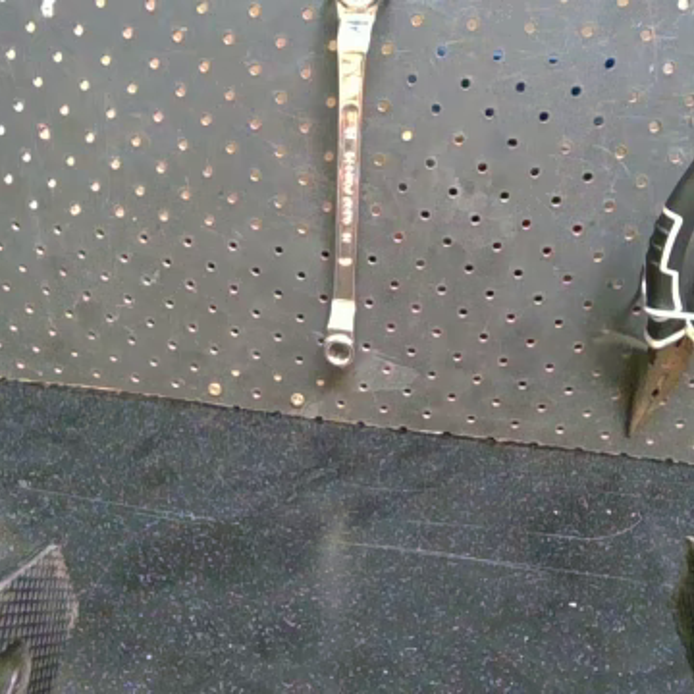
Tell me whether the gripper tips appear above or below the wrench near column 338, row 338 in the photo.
below

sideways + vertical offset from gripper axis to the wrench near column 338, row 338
0.026 m left / 0.075 m down

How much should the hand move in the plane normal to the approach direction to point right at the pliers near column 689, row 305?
0.146 m right / 0.041 m down

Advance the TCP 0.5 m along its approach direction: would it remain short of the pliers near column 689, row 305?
no

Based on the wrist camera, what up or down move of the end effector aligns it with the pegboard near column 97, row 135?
0.027 m up

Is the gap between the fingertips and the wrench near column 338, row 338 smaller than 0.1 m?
no

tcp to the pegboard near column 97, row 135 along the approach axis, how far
about 0.269 m

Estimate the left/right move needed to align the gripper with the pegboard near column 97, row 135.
0.157 m left

